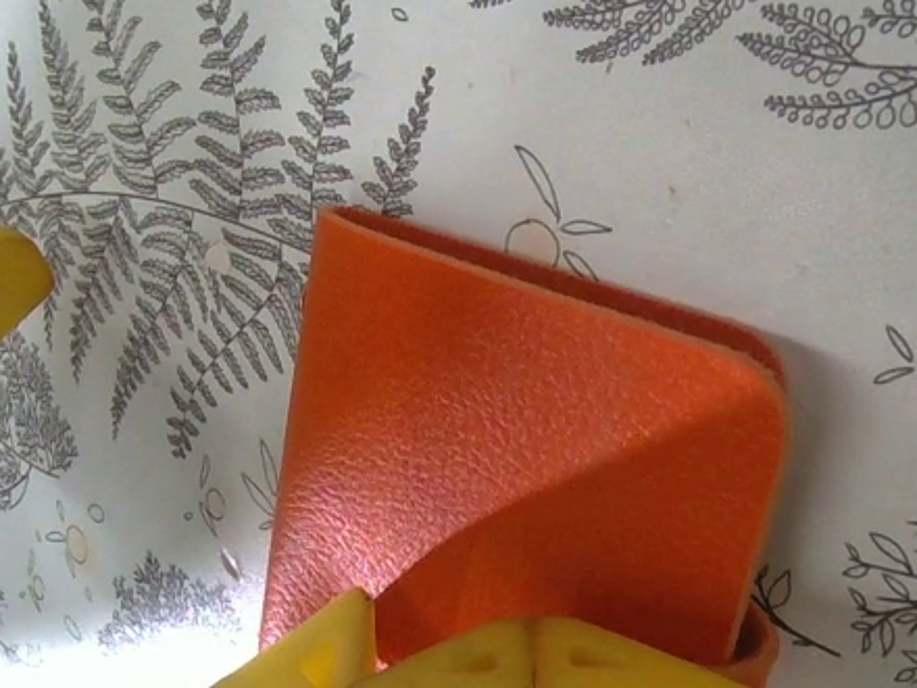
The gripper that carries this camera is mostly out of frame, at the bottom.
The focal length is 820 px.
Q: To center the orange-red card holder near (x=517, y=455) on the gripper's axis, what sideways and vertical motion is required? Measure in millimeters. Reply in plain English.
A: 2 mm to the left and 18 mm up in the tool frame.
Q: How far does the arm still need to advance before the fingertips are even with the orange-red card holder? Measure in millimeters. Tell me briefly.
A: 16 mm ahead.
